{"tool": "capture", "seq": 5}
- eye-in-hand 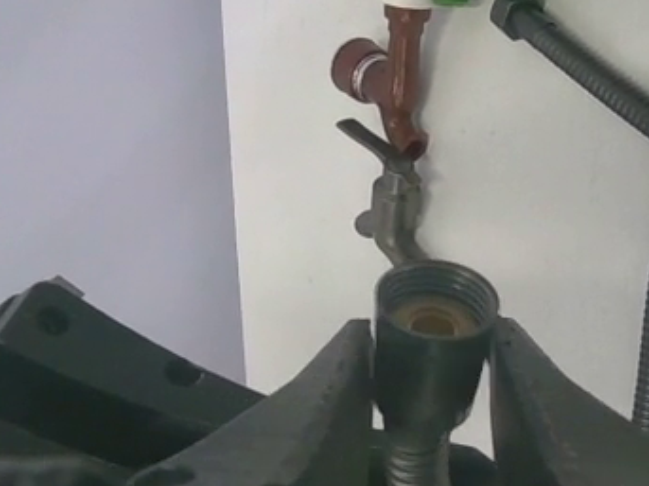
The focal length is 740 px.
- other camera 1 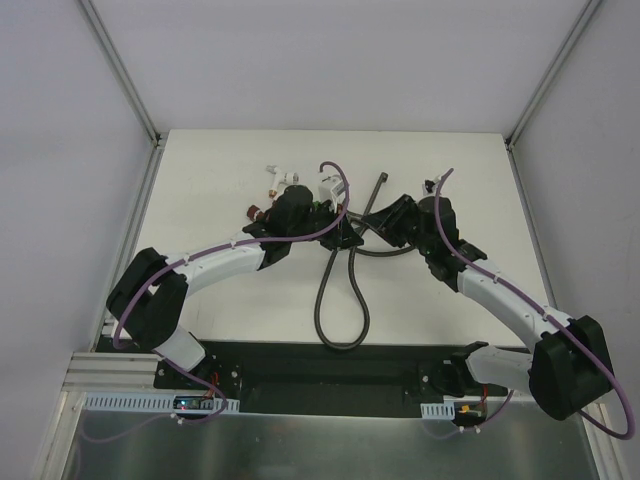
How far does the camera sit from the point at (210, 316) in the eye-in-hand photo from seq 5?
Around 849 millimetres.
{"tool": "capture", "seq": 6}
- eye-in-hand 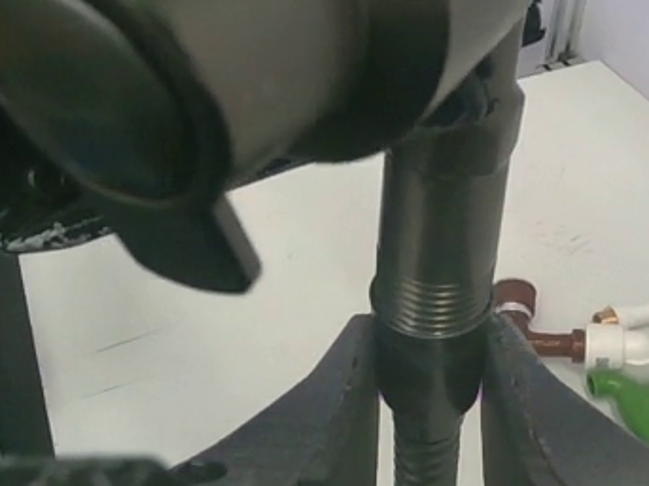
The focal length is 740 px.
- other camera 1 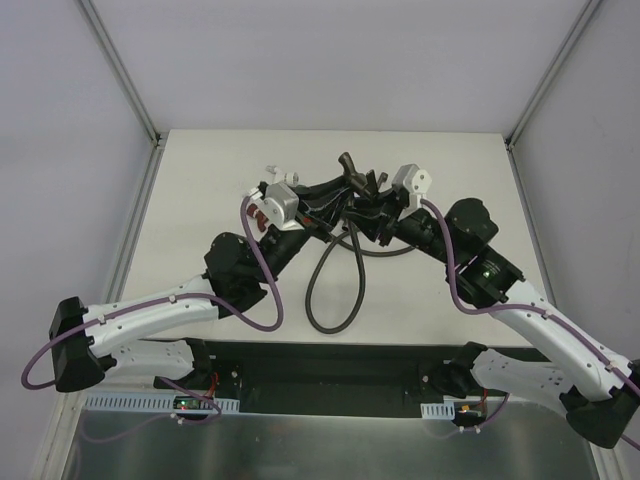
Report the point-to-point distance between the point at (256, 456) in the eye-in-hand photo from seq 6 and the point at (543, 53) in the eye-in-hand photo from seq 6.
Around 974 millimetres.
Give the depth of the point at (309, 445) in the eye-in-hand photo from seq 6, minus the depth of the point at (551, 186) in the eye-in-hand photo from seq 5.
-269 millimetres.
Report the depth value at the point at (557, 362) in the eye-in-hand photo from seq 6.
Around 579 millimetres.
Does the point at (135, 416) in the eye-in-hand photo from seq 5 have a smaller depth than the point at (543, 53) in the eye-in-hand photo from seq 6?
Yes.
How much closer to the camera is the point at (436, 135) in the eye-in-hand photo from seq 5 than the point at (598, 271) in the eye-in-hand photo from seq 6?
206 millimetres.
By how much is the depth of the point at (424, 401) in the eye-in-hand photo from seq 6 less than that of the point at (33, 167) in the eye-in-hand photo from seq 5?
642 millimetres.
